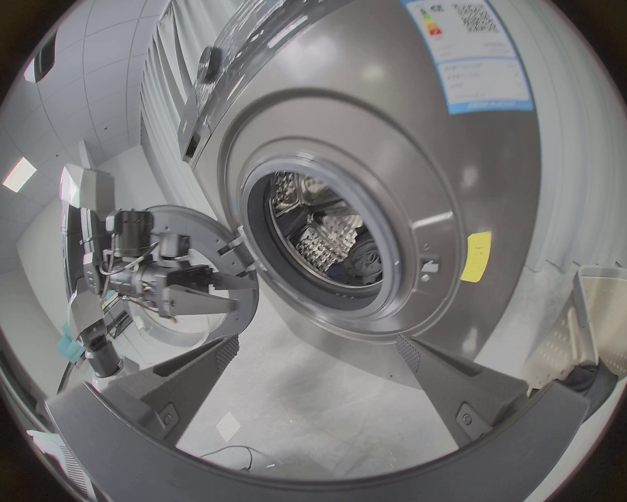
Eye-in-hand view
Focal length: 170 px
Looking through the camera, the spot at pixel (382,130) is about 116 mm away.
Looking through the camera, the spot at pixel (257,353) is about 677 mm away.
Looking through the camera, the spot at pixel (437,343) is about 212 mm away.
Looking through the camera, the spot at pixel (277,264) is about 419 mm away.
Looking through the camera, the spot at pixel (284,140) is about 181 mm away.
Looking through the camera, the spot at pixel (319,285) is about 427 mm away.
